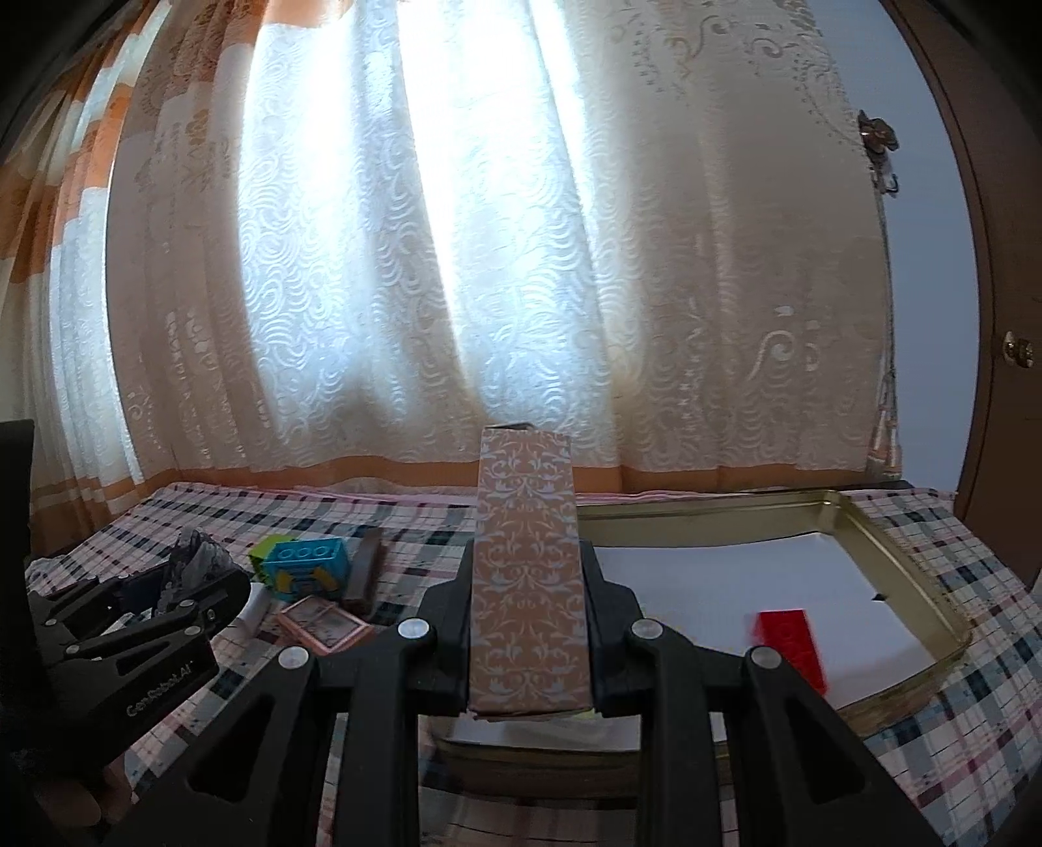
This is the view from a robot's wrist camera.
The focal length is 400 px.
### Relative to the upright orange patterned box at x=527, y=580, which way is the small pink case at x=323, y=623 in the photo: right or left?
Left.

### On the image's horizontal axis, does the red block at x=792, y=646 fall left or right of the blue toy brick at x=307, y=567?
Right.

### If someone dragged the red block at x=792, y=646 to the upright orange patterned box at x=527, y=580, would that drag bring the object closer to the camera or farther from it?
Closer.

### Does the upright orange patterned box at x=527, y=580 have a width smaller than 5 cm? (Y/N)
Y.

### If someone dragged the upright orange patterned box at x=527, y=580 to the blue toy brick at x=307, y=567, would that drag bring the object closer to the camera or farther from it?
Farther.

